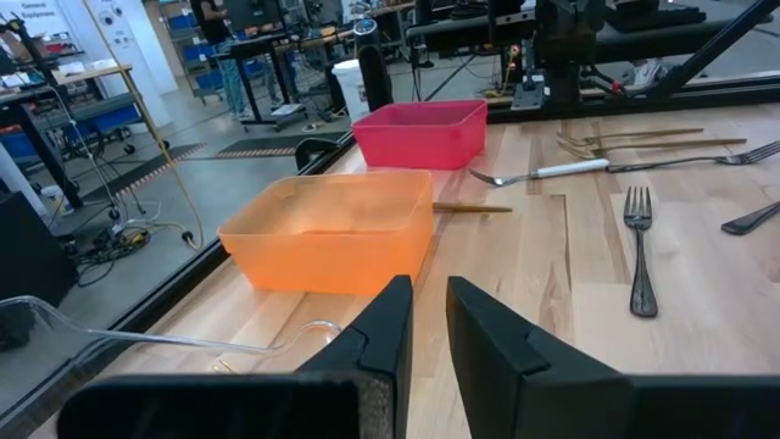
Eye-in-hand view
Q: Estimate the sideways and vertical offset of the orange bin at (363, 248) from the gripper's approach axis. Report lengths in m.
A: The in-plane displacement from the gripper axis to the orange bin at (363, 248) amounts to 0.03 metres left and 0.07 metres down.
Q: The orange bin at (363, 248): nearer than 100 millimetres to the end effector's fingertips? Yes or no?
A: no
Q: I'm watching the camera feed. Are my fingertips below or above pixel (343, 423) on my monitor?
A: The fingertips appear above pixel (343, 423) in the picture.
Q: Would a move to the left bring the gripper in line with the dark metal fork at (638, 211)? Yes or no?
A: no
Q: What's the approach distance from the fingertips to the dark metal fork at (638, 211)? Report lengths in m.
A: 0.27 metres from the fingertips.
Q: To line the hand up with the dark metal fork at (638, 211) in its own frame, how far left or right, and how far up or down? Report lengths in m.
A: Move the gripper 0.23 metres right and 0.07 metres down.
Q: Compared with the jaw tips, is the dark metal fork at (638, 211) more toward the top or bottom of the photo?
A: The dark metal fork at (638, 211) is closer to the top edge than the jaw tips.
